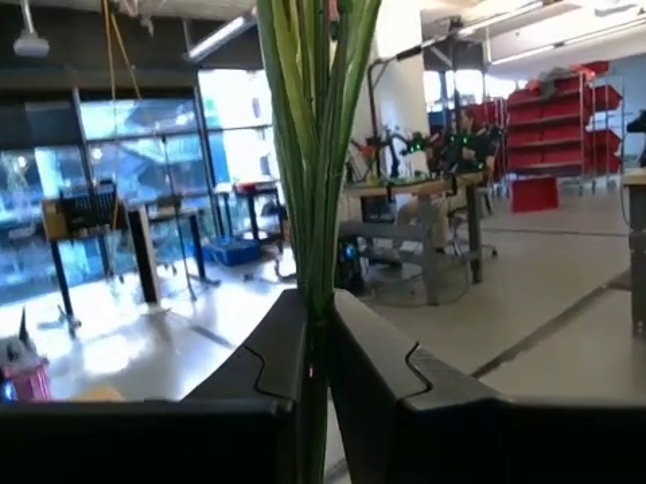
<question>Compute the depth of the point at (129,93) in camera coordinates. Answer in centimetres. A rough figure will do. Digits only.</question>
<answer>468</answer>
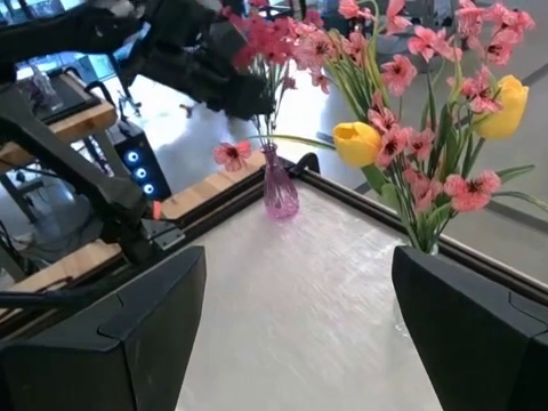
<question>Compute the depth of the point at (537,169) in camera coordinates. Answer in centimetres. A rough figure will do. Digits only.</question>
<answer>197</answer>
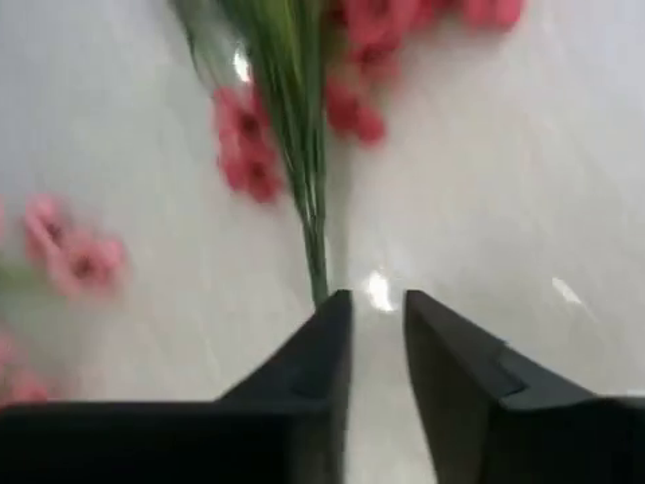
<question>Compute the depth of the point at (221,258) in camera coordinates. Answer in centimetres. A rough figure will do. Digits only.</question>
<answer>22</answer>
